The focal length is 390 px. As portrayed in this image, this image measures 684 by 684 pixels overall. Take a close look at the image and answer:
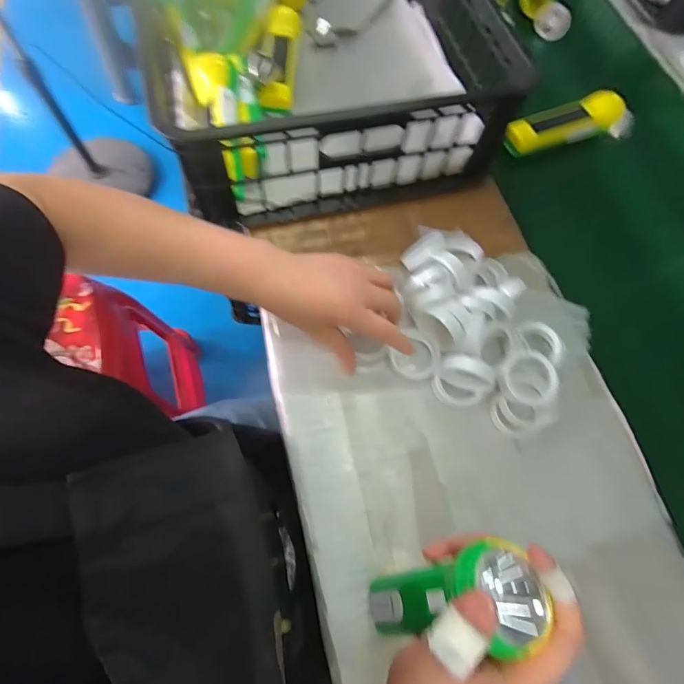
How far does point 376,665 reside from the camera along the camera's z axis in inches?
12.36

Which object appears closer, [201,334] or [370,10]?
[370,10]

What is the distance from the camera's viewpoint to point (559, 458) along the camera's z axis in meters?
0.383

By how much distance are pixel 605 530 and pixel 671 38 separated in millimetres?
841

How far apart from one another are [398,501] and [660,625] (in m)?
0.239

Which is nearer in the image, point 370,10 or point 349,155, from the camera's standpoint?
point 349,155

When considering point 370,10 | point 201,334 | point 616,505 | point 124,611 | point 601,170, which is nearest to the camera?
point 124,611

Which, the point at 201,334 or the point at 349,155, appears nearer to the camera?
the point at 349,155

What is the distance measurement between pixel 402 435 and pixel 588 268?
0.891 metres

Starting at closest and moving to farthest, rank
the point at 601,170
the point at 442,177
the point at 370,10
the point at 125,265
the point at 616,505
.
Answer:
the point at 125,265
the point at 616,505
the point at 442,177
the point at 370,10
the point at 601,170

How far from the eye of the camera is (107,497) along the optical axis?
0.192 m

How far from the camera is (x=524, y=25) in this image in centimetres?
70.7

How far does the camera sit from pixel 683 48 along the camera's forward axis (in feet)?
2.210

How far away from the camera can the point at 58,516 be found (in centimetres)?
17.2

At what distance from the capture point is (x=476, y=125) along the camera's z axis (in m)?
0.431

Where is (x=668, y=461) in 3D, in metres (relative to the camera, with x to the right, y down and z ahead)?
(0.536, 0.196, 0.639)

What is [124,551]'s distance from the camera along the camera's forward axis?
185mm

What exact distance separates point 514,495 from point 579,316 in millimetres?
223

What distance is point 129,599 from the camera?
0.573 ft

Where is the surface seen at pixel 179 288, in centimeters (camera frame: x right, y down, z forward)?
(-46.6, -15.3, 111.5)

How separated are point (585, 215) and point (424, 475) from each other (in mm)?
916

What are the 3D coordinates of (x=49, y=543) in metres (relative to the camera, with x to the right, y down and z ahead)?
(-0.123, 0.085, 0.164)

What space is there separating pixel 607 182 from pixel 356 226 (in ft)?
2.590
